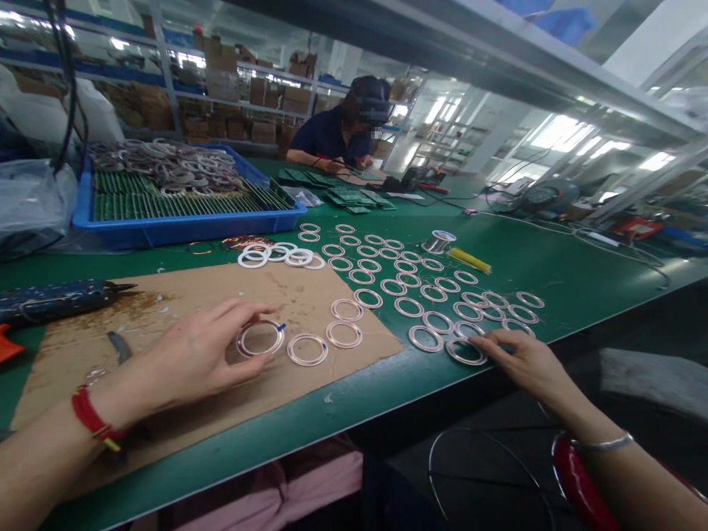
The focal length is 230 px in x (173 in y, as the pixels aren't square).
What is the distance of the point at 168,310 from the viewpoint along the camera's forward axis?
0.870 feet

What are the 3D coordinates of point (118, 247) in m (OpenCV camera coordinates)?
(-0.386, -0.039, 0.320)

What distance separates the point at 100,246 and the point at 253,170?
45.2 cm

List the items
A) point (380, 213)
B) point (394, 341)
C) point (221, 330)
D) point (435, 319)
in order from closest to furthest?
1. point (221, 330)
2. point (394, 341)
3. point (435, 319)
4. point (380, 213)

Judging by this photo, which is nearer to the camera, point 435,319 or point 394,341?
point 394,341

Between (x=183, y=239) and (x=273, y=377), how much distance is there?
34.3 centimetres

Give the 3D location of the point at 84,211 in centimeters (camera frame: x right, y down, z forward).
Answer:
(-40.3, -10.8, 28.3)

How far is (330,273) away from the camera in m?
0.424

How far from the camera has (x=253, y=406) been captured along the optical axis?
214 mm

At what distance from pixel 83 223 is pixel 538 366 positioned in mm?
643

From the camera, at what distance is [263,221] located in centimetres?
44.7

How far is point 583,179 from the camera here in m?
1.567

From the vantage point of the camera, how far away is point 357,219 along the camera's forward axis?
0.678 m

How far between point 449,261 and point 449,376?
0.346m

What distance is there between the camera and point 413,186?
1111 mm

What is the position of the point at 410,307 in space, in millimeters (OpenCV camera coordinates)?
(91, 95, 410)

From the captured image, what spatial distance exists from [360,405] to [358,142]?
1.433m

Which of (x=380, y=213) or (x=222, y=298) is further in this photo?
(x=380, y=213)

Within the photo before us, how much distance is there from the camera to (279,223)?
47.8 cm

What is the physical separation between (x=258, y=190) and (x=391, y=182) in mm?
664

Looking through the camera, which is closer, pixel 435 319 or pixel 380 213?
pixel 435 319

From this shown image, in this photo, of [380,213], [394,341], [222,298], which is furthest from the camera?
[380,213]

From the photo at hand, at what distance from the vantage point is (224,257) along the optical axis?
386 mm
